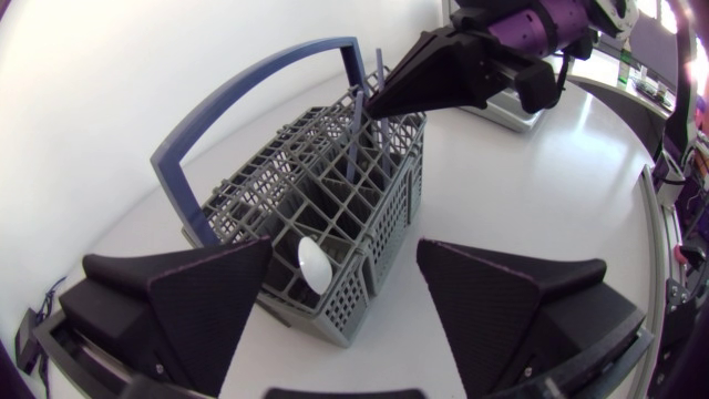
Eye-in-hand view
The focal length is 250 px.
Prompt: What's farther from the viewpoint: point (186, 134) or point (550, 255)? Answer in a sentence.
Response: Point (550, 255) sits farther back.

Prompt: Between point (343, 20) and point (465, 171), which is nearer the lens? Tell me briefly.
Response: Looks like point (465, 171).

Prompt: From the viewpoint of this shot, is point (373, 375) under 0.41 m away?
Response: Yes

